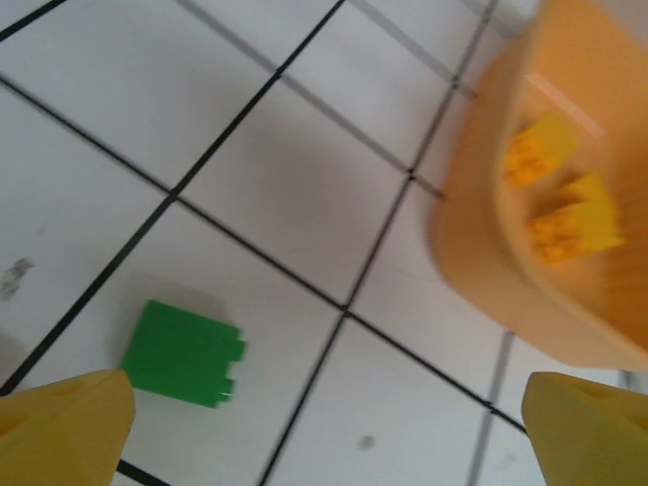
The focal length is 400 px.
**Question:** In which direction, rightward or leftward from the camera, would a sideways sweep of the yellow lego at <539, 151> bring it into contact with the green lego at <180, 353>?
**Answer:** Leftward.

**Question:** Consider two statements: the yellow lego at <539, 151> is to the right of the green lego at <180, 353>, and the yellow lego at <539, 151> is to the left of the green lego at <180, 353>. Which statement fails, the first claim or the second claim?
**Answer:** The second claim.

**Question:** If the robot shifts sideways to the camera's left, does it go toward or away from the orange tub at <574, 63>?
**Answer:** Away from.

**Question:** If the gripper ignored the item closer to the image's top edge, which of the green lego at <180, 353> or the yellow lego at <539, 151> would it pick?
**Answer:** The green lego.

